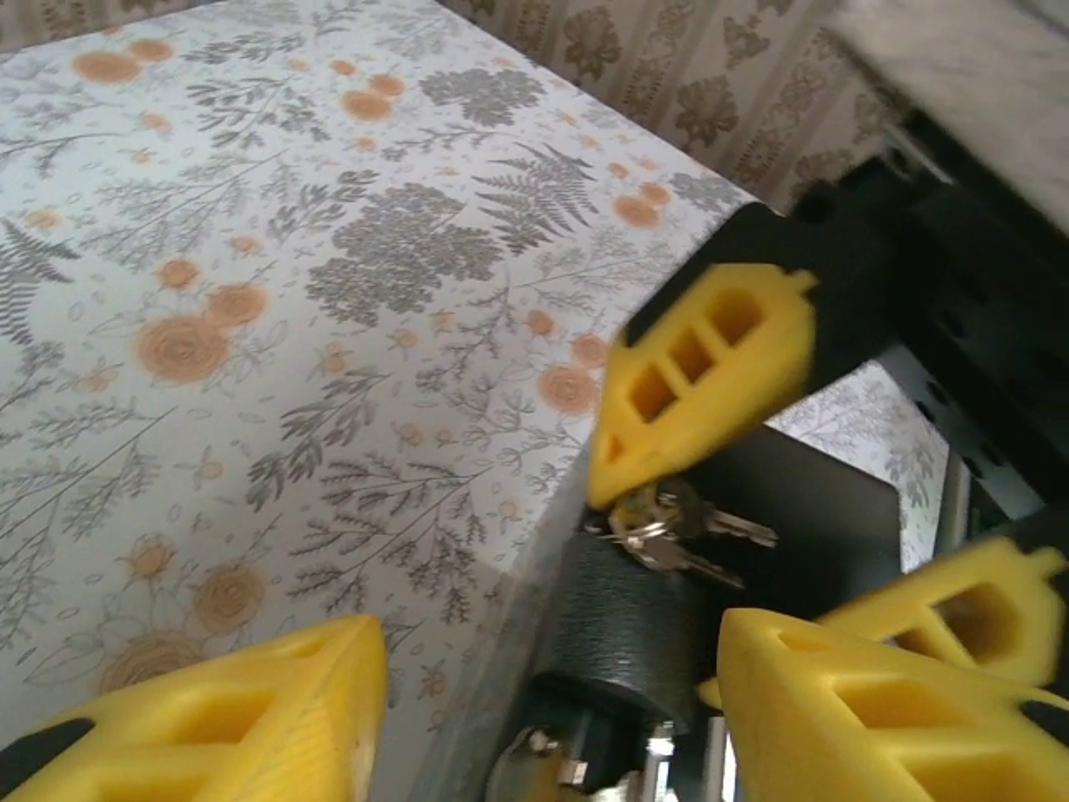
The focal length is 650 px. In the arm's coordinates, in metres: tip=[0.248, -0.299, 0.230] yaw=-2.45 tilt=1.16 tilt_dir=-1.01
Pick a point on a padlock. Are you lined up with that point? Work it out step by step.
Padlock: at (627, 620)
Spot straight below the gripper: (504, 697)
Offset right in the image: about 0.020 m
Offset up in the image: about 0.012 m
Image right, in the arm's axes = (cos(yaw), sin(yaw)) = (cos(-2.45), sin(-2.45)) = (-0.770, -0.638)
Image up, in the arm's axes = (-sin(yaw), cos(yaw)) = (0.638, -0.770)
Move = offset right * image right + offset up * image up = 0.020 * (-0.770, -0.638) + 0.012 * (0.638, -0.770) = (-0.008, -0.022) m
Target = tip + move = (0.248, -0.299) + (-0.008, -0.022) = (0.240, -0.321) m
Distance to move = sqrt((-0.008)^2 + (-0.022)^2) = 0.023 m
Lined up (within 0.02 m)? 0.023 >= 0.02, so no
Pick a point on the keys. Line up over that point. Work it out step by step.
Keys: at (668, 527)
Spot straight below the gripper: (504, 697)
Offset right in the image: about 0.032 m
Offset up in the image: about 0.034 m
Image right, in the arm's axes = (cos(yaw), sin(yaw)) = (cos(-2.45), sin(-2.45)) = (-0.770, -0.638)
Image up, in the arm's axes = (-sin(yaw), cos(yaw)) = (0.638, -0.770)
Move = offset right * image right + offset up * image up = 0.032 * (-0.770, -0.638) + 0.034 * (0.638, -0.770) = (-0.003, -0.047) m
Target = tip + move = (0.248, -0.299) + (-0.003, -0.047) = (0.245, -0.346) m
Distance to move = sqrt((-0.003)^2 + (-0.047)^2) = 0.047 m
Already lined up (within 0.02 m)? 0.047 >= 0.02, so no
